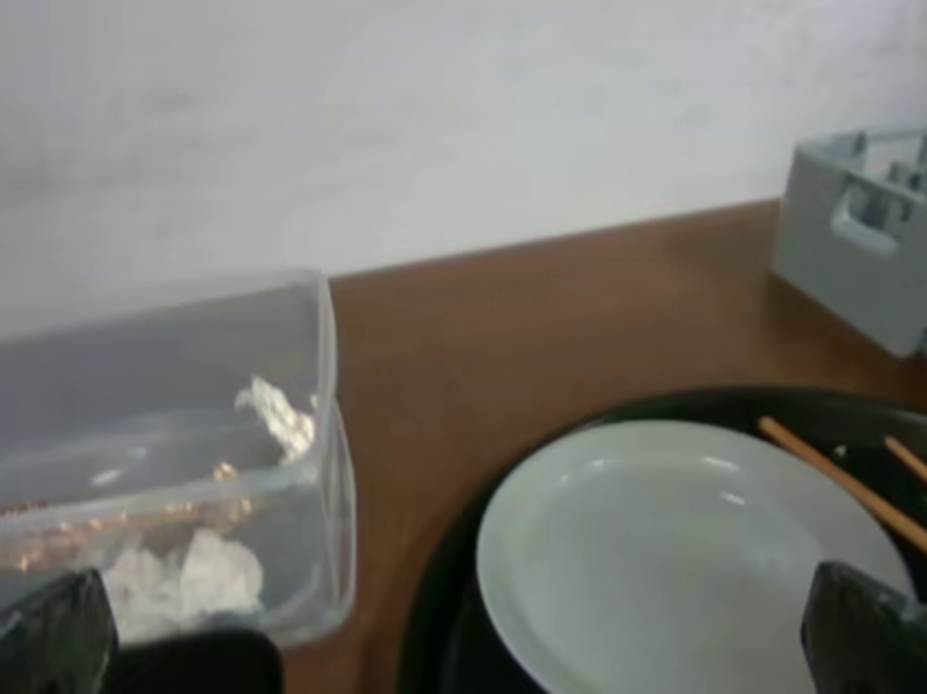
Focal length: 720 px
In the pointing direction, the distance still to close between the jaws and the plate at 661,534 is 213 mm.
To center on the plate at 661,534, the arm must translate right.
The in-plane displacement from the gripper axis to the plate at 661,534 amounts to 100 mm to the right and 169 mm down.
